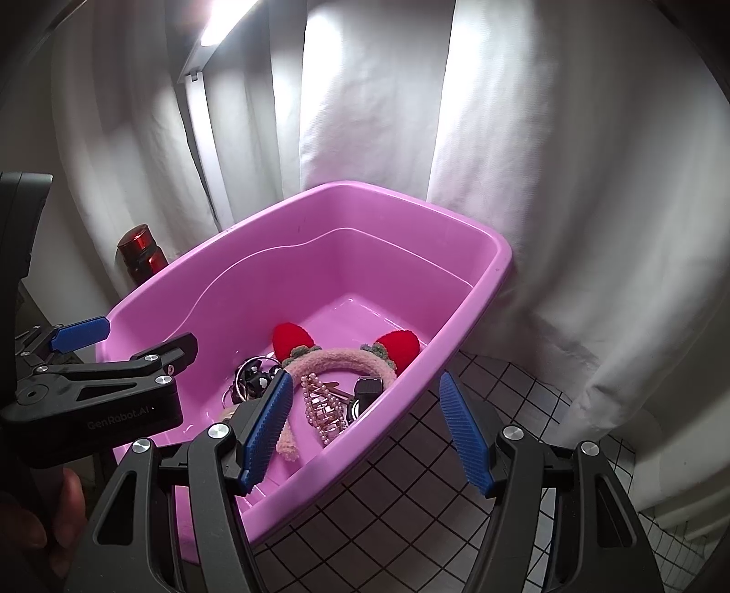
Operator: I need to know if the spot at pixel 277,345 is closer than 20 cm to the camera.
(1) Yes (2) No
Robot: (2) No
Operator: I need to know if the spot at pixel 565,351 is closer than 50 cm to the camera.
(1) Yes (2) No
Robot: (1) Yes
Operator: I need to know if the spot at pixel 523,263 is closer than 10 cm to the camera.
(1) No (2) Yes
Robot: (1) No
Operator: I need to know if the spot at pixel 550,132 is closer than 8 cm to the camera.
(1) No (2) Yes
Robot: (1) No
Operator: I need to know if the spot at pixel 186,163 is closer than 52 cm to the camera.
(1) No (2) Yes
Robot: (2) Yes
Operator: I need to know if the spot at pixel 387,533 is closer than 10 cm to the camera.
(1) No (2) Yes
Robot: (1) No
